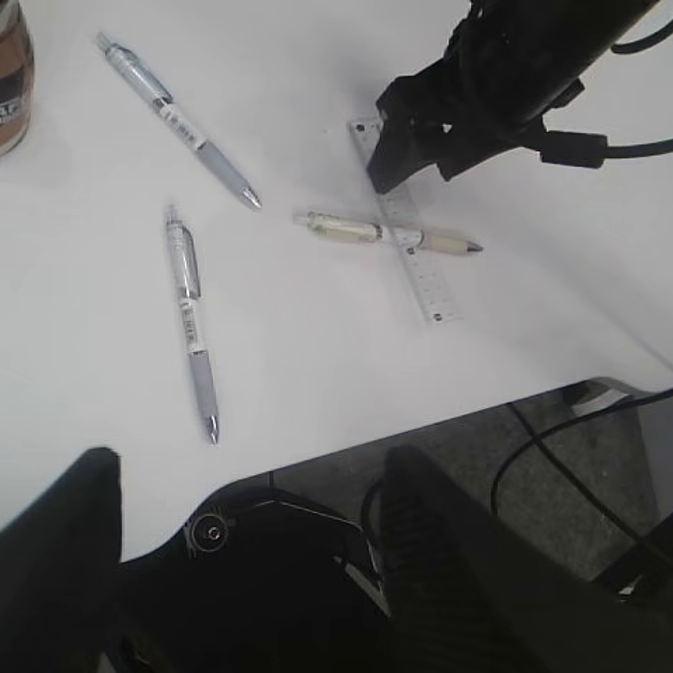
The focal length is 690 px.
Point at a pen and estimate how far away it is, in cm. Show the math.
Position in the image: (150, 90)
Edges: (99, 33), (260, 207)
Apparent size = sqrt((260 - 99)**2 + (207 - 33)**2) = 237 px
Physical size ~ 15.1 cm
Depth = focal length * physical size / apparent size = 690 * 15.1 / 237 = 44.0 cm
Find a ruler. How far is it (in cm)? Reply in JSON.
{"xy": [397, 204], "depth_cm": 49.7}
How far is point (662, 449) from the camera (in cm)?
158.5
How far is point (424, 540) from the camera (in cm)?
9.7
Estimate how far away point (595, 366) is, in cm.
52.7
